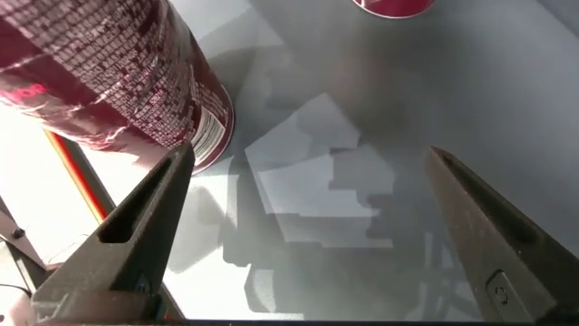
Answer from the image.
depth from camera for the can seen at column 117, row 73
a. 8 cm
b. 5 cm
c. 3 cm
a.
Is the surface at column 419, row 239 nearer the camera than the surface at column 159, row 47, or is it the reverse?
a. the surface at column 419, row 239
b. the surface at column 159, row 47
b.
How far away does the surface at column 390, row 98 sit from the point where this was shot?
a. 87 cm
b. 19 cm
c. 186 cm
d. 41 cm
b.
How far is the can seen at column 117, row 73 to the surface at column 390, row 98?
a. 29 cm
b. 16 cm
b.
